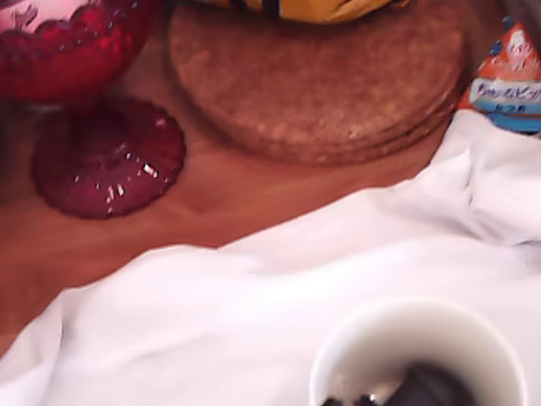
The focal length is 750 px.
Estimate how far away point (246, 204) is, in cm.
44.1
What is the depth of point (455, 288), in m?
0.394
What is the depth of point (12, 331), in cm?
40.2
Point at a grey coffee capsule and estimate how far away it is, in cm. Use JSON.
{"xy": [429, 400], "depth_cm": 33.1}
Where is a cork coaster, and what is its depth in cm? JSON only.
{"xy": [319, 71], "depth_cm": 46.0}
